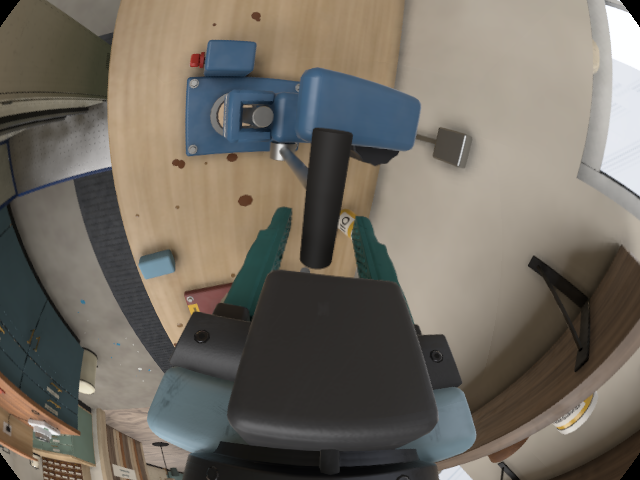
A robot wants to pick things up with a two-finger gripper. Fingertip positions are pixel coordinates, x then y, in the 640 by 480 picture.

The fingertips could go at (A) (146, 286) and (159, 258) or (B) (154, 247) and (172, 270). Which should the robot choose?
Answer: B

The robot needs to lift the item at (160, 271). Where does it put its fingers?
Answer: [[156, 243], [170, 275]]

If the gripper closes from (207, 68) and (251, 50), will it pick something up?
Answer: No

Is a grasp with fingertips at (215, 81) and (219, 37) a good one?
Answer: Yes

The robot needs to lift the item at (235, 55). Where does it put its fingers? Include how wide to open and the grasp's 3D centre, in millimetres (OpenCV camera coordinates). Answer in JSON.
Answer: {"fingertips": [[228, 80], [232, 38]], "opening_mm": 81, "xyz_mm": [-149, -299, 280]}

